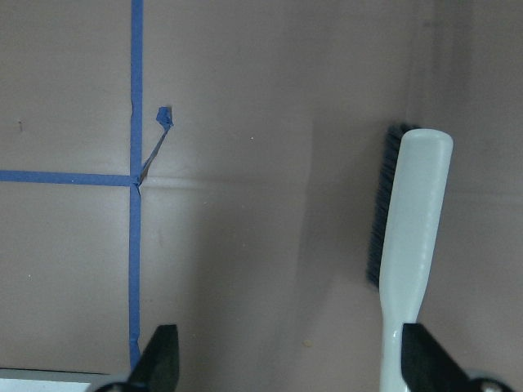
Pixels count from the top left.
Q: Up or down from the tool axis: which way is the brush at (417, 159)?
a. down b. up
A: b
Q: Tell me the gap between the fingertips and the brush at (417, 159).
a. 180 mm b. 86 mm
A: a
